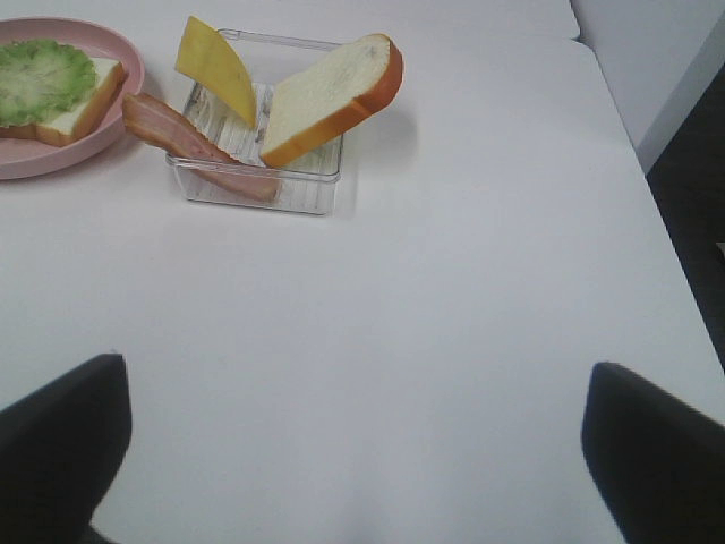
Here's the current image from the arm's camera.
### Give me the depth of the spot at pixel (374,16). (Unit: cm)
65.9 cm

### Say which is nearer to the lens: the spot at pixel (407,489) or the spot at pixel (347,289).
the spot at pixel (407,489)

### what is distance of the spot at pixel (474,273) to the camera
(Unit: cm)
43.4 cm

### Is the distance from the camera to the spot at pixel (702,246) smaller than the distance from the camera to the spot at pixel (136,272)?
no

### Find the distance between the spot at pixel (173,501) and the camera. (Unit: cm)
31.7 cm

